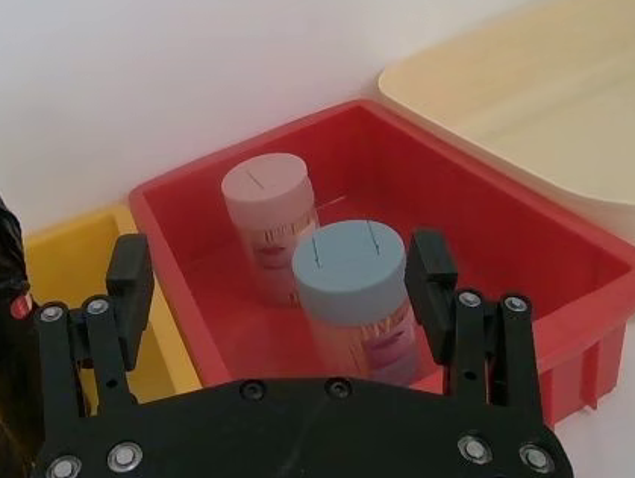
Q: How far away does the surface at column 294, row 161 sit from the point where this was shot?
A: About 34.9 centimetres.
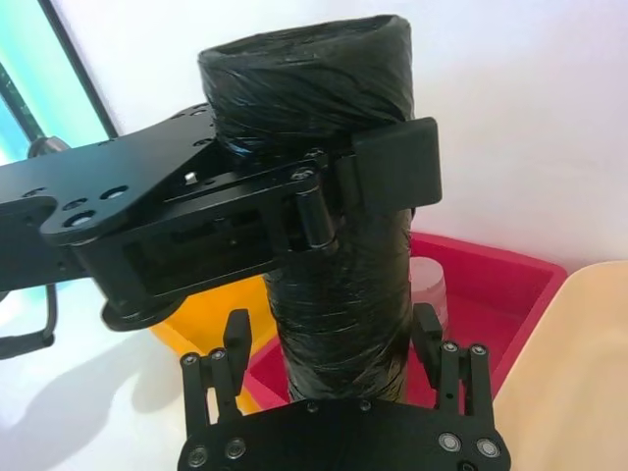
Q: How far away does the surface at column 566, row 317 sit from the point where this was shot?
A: About 31.5 centimetres.
